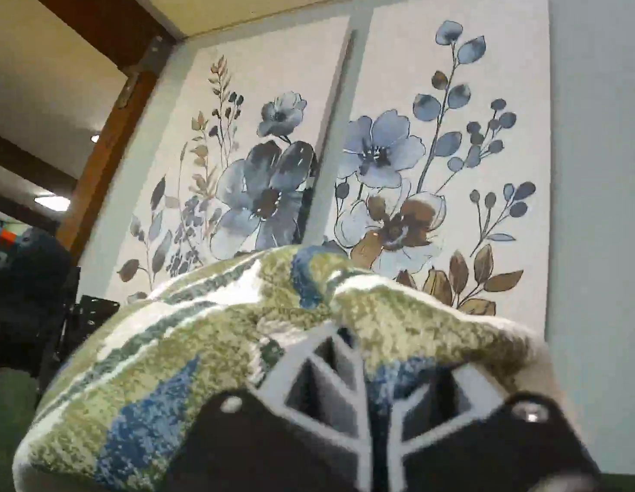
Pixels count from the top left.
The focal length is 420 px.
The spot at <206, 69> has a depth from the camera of 183.8 cm.
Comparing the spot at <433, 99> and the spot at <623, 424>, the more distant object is the spot at <433, 99>.
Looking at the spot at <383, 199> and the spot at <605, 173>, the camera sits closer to the spot at <605, 173>.
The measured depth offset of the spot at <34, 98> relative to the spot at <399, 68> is 198.6 cm.
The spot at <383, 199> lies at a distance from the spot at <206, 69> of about 115.8 cm.
